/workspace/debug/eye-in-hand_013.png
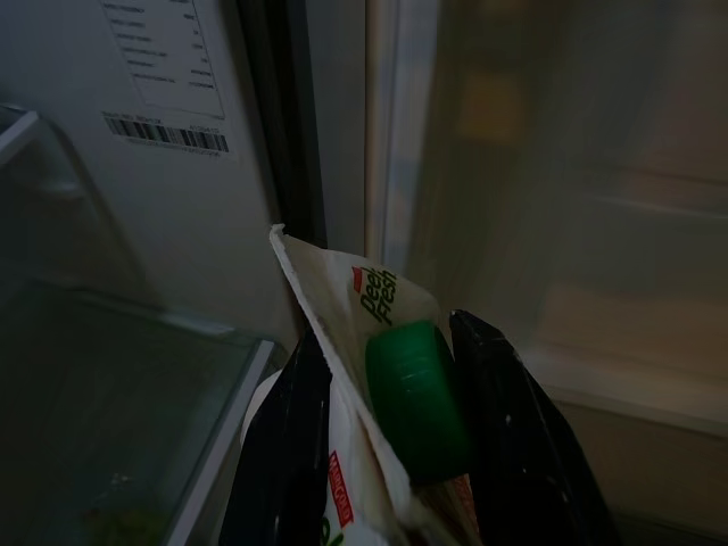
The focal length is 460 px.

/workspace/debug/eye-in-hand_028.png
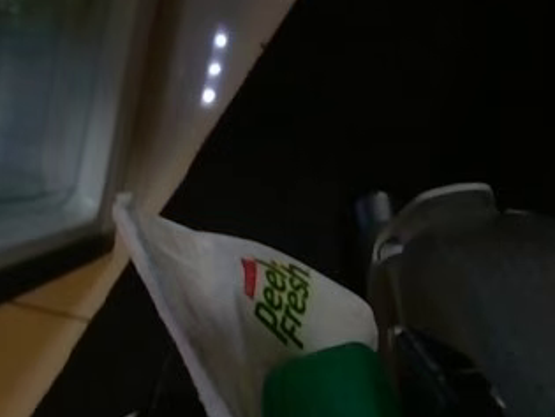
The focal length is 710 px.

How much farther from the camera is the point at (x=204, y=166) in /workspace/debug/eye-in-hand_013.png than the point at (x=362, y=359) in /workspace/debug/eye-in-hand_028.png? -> 0.220 m
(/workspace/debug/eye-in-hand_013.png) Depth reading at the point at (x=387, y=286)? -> approximately 0.105 m
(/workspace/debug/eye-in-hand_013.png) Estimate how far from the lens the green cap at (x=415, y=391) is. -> approximately 0.076 m
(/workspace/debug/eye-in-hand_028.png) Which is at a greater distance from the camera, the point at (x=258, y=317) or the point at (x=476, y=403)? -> the point at (x=258, y=317)
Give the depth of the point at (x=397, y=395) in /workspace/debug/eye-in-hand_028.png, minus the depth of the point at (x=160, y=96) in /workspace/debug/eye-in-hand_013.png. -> -0.176 m
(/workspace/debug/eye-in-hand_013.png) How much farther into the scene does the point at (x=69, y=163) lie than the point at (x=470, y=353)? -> approximately 0.245 m
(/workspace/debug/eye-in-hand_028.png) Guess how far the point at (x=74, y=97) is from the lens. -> approximately 0.605 m
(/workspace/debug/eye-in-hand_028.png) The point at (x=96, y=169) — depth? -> approximately 0.632 m
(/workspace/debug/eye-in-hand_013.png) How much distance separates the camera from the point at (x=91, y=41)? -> approximately 0.244 m
